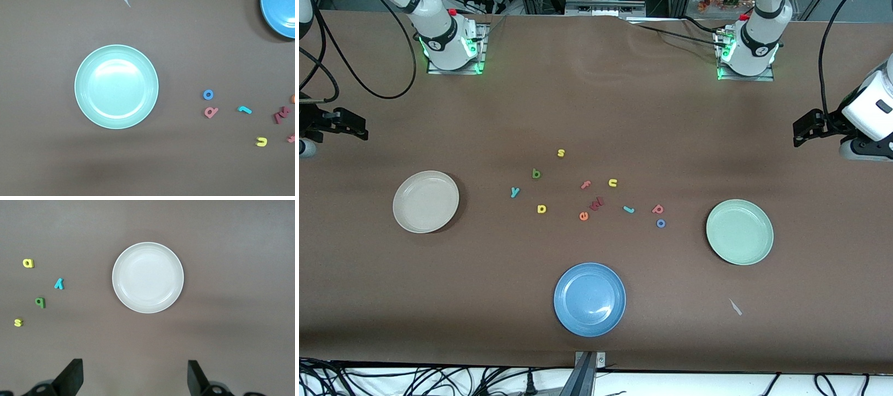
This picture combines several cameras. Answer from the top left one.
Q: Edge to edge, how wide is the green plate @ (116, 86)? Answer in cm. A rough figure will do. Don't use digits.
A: Twenty centimetres
